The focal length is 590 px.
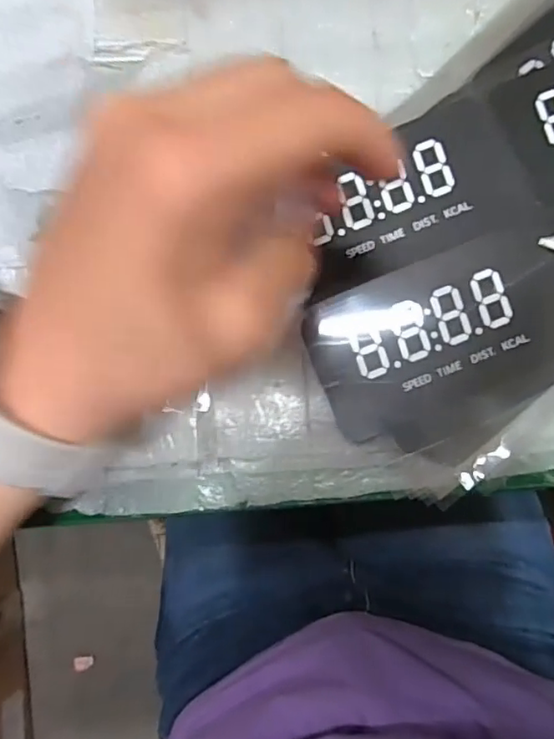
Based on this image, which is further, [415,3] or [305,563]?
[305,563]

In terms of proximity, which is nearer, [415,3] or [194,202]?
[194,202]

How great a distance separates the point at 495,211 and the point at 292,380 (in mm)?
116

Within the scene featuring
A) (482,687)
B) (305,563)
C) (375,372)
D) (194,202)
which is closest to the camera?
(194,202)

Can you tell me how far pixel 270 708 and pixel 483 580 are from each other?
0.179m

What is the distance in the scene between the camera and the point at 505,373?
24.4 cm

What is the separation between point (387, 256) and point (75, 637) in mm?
1037

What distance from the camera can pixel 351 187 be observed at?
0.850 ft

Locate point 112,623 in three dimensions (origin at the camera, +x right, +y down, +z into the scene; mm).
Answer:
(-279, 452, 1063)

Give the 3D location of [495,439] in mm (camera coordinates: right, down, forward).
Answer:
(97, 31, 244)

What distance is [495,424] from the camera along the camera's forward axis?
9.62 inches

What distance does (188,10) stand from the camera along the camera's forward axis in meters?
0.282

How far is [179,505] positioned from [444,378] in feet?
0.428

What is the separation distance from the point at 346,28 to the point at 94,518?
25.1 cm

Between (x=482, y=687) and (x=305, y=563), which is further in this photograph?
(x=305, y=563)

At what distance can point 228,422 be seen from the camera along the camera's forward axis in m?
0.262

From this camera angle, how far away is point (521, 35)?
0.258 metres

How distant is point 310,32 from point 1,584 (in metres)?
1.036

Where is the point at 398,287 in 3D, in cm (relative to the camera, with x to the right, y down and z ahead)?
(5.5, -3.5, 25.2)

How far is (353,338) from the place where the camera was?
0.251 metres

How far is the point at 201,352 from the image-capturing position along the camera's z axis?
15.9 centimetres

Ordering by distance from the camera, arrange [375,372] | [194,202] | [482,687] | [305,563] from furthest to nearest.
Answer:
[305,563] → [482,687] → [375,372] → [194,202]

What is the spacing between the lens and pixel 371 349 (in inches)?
9.86
